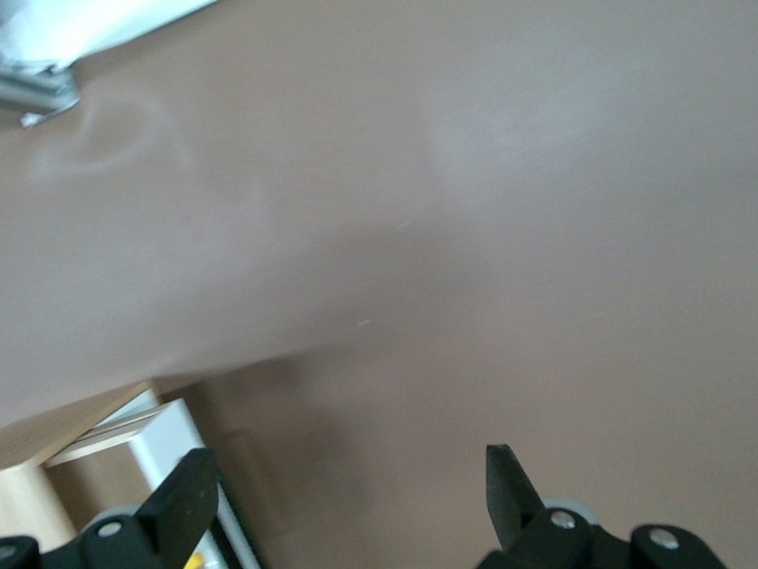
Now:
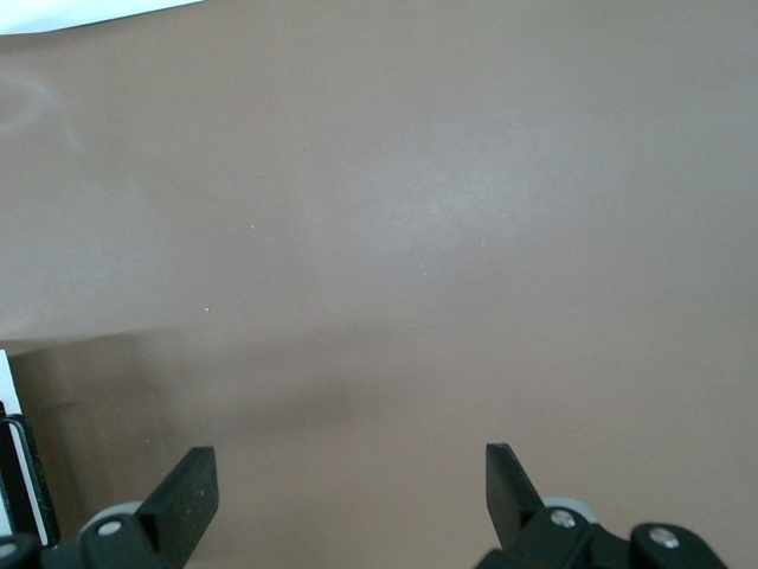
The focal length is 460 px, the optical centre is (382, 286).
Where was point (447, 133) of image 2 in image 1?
[634, 75]
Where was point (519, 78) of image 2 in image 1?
out of view
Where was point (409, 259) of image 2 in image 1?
[595, 237]
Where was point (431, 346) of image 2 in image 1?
[628, 335]
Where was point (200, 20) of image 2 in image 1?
out of view
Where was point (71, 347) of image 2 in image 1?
[228, 376]
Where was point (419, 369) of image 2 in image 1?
[615, 361]
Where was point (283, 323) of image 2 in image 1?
[452, 327]
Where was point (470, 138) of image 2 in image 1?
[666, 75]
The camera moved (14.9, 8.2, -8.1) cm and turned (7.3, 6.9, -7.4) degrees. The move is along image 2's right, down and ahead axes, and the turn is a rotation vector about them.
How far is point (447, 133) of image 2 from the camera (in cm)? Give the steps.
Same point in image 1: (634, 75)
Lens distortion: small
With the camera's turn undone = (634, 75) rotated by (-7.3, -6.9, 7.4) degrees = (576, 179)
Parallax in x = 576 − 447 = 129 px
Pixels from centre = 576 − 382 = 194 px
Depth = (focal length × move right − pixels from centre × move ahead) ÷ parallax = (460 × 14.9 − 194 × (-8.1)) ÷ 129 = (6854 − (-1571.4)) ÷ 129 = 8425.4 ÷ 129 = 65.3 cm
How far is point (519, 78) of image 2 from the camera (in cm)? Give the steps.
Same point in image 1: out of view, so can't triangulate
Depth by eye ≈ 63.5 cm
